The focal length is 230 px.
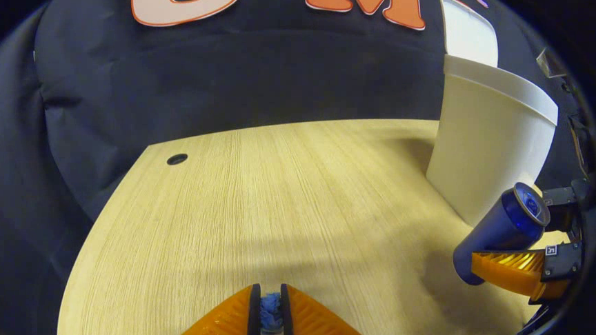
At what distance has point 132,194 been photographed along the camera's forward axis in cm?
37.7

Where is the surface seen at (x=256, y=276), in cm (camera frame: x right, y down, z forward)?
(-4.8, 14.8, 23.3)

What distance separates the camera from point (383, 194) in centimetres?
37.1

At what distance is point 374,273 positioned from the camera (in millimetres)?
235

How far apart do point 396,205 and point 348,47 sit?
1.550 feet

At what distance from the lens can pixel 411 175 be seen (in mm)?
422

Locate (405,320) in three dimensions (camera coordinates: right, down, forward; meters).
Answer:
(0.131, 0.185, 0.168)

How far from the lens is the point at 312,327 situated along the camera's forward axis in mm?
73

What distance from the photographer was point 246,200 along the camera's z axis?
0.361 metres

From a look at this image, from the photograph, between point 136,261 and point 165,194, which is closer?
point 136,261

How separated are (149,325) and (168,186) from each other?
0.316 m

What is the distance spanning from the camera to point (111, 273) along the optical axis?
20.3 cm

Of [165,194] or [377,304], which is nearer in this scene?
[377,304]

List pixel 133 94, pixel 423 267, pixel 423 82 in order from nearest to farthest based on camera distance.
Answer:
pixel 423 267, pixel 133 94, pixel 423 82

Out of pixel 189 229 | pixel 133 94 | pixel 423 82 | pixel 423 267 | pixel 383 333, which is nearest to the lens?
pixel 383 333

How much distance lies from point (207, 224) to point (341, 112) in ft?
1.737

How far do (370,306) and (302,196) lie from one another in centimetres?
22.5

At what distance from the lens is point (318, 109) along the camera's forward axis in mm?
638

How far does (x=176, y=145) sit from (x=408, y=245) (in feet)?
2.037

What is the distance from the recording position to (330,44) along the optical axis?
50.8 cm

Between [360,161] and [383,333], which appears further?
[360,161]

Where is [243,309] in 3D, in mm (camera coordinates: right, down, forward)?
(-24, 77, 84)

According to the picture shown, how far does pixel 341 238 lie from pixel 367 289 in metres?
0.090
